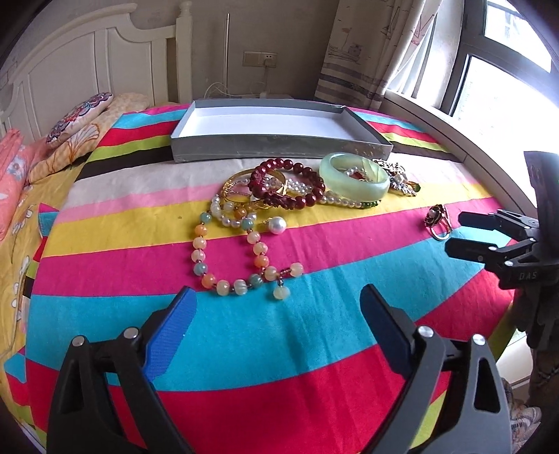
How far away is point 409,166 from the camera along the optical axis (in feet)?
0.963

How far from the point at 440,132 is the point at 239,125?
569 mm

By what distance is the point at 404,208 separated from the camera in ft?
0.706

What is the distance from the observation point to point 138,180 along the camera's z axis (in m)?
0.201

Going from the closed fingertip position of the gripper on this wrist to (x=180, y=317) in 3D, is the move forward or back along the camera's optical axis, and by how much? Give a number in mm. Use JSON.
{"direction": "back", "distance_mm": 39}

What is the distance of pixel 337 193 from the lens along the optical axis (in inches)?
7.75

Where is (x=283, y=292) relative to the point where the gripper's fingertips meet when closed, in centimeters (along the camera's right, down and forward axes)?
(0.4, 0.6, 0.5)

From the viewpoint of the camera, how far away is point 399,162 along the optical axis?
0.297 meters

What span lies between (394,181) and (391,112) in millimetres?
595

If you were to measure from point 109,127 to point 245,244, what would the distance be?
2.559 ft

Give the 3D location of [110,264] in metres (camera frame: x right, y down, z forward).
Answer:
(-0.134, 0.028, 0.132)

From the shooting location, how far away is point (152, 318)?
0.077 m

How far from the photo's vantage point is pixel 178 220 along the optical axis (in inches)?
6.69

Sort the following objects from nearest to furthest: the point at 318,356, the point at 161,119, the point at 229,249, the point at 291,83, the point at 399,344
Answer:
1. the point at 399,344
2. the point at 318,356
3. the point at 229,249
4. the point at 161,119
5. the point at 291,83

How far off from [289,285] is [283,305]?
1.5cm

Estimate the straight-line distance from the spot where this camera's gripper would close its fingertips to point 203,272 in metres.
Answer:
0.052

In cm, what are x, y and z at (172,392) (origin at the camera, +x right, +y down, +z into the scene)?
(-6.1, 9.3, 8.6)

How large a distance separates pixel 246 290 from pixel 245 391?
0.215 feet

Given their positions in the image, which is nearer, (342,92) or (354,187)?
(354,187)

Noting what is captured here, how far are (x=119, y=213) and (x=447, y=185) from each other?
46.5 cm

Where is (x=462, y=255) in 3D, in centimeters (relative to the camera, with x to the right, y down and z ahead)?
(16.0, 2.2, 13.6)

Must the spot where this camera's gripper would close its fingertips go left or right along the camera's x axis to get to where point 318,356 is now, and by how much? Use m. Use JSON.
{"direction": "right", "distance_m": 0.024}

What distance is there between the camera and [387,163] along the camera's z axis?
25.2 cm

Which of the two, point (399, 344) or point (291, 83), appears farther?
point (291, 83)

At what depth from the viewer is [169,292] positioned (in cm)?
12.8

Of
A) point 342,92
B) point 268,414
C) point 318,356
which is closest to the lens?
point 268,414

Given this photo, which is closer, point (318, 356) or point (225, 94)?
point (318, 356)
